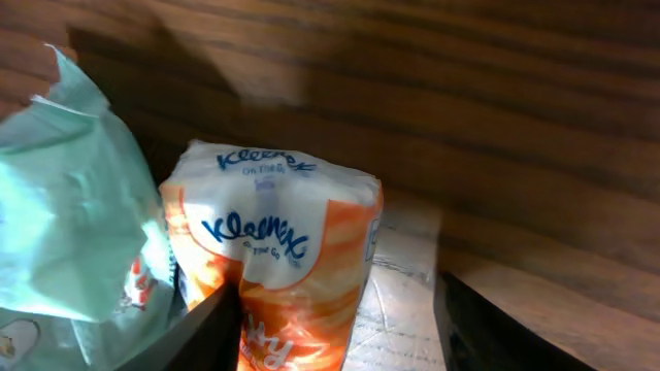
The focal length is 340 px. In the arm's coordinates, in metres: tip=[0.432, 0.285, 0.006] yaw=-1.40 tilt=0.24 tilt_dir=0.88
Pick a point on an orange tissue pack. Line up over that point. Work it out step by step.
Orange tissue pack: pixel (278, 247)
Going straight down, the gripper lands at: (326, 306)
Offset right in the picture ≈ -0.008 m
Offset up in the picture ≈ 0.024 m
Picture right, in the arm's axes = (cos(yaw), sin(yaw)) = (cos(-1.40), sin(-1.40)) = (0.170, -0.985)
Picture up, in the arm's axes = (-sin(yaw), cos(yaw)) = (0.985, 0.170)
Move = offset right × picture right + offset up × picture up = -0.008 × (0.170, -0.985) + 0.024 × (0.985, 0.170) = (0.022, 0.012) m
New position = tip + move = (0.432, 0.285) + (0.022, 0.012) = (0.454, 0.297) m
Length of the move = √(0.022² + 0.012²) = 0.025 m
Lined up before the move (within 0.02 m)? 0.025 ≥ 0.02, so no
